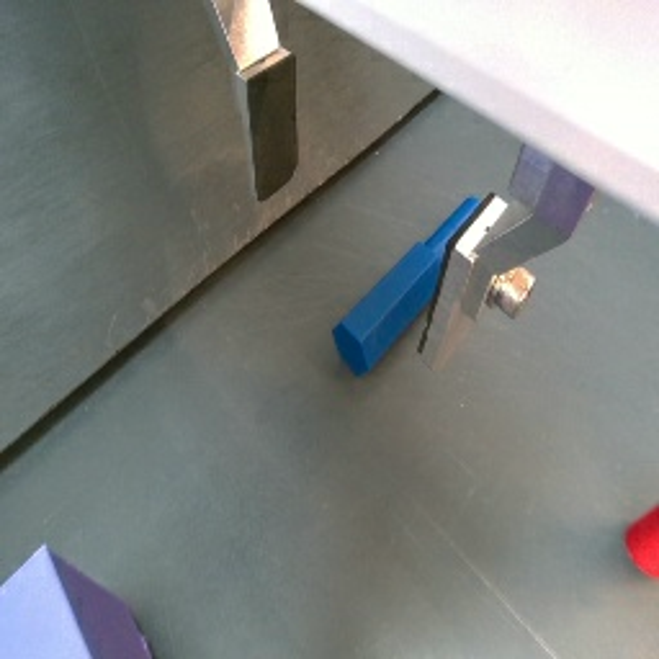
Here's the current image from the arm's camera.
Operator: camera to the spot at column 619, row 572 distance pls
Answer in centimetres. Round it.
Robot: It's about 14 cm away.
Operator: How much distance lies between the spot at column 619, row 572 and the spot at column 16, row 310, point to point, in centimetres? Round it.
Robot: Roughly 24 cm in a straight line.
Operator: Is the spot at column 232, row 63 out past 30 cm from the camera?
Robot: No
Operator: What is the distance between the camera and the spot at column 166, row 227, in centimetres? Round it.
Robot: Its depth is about 19 cm.
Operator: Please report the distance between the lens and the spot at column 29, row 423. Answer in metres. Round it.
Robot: I'd say 0.17 m.
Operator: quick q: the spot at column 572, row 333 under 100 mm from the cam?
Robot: No
